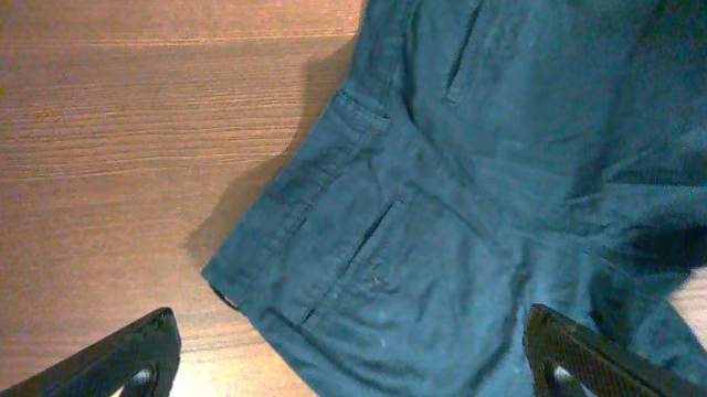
1. How far from the camera would you say the back pocket at (464, 199) is? Roughly is fine.
About 13 inches
2. What's the distance from my viewpoint to the spot at pixel (49, 185)? Roughly is fine.
About 12 inches
3. What is the direct line distance between the back pocket at (464, 199) and the spot at pixel (534, 286)? Roughly is fine.
About 4 inches
4. How far does the spot at pixel (302, 172) lie from the point of view of this shot? Roughly is fine.
About 12 inches
